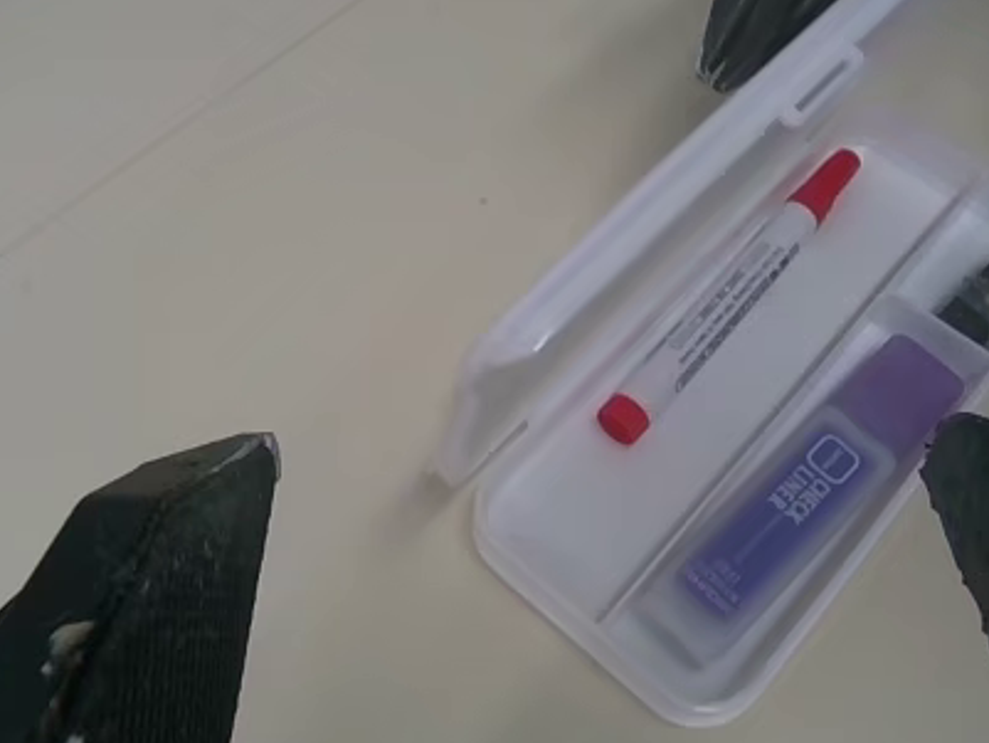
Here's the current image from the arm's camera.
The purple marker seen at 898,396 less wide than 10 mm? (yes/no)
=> no
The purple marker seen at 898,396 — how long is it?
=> I'd say 105 mm.
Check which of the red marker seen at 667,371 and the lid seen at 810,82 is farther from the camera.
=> The red marker is deeper.
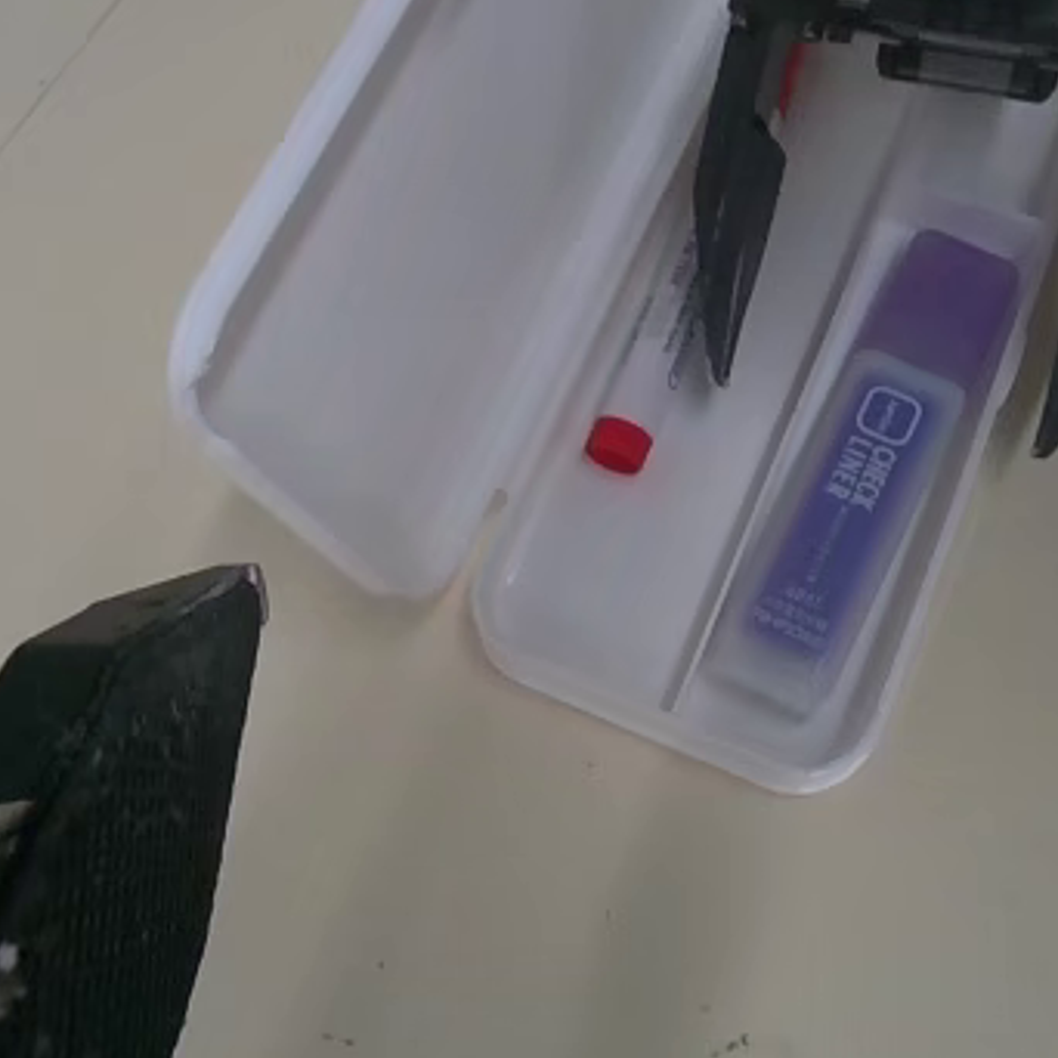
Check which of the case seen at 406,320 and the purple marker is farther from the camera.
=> The purple marker is deeper.
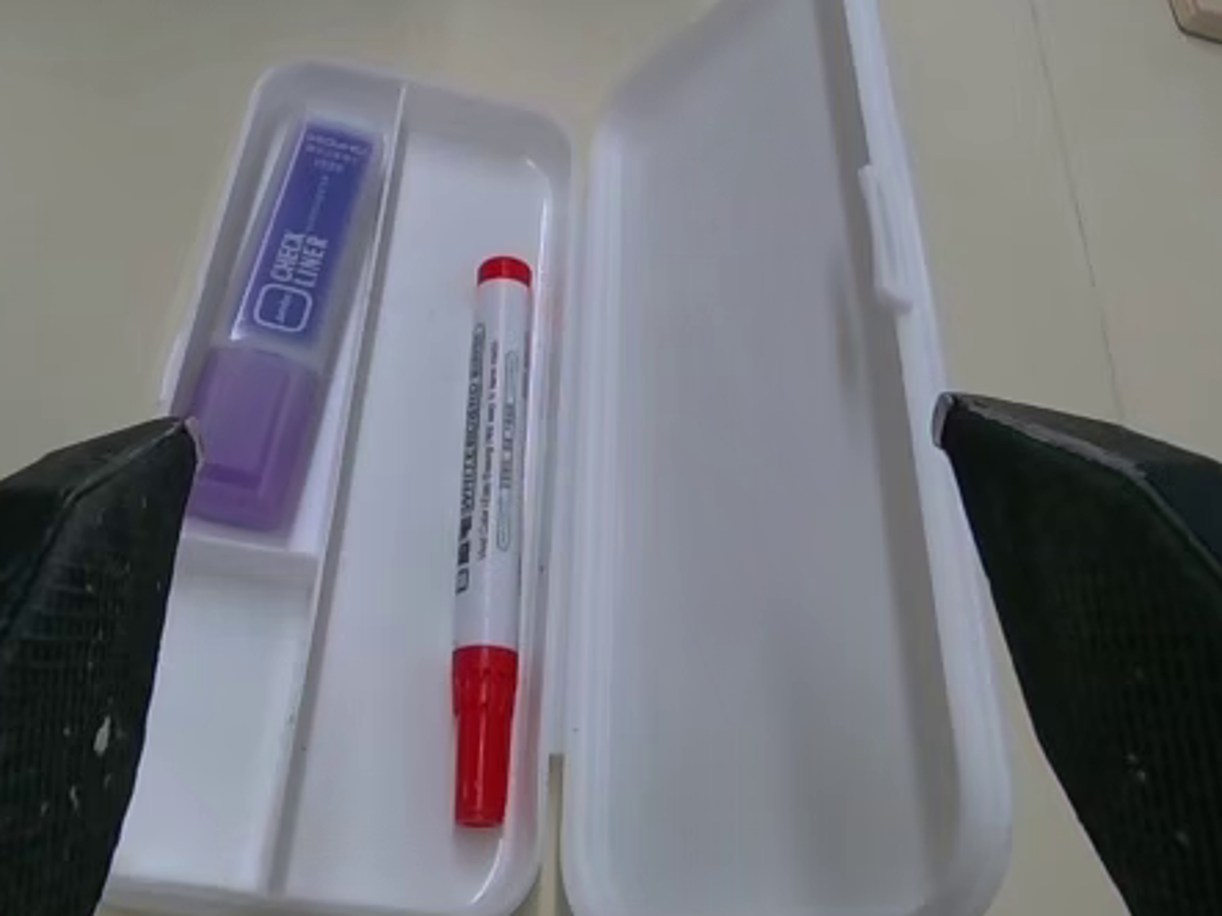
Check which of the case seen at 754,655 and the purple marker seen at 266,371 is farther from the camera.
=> The purple marker is deeper.
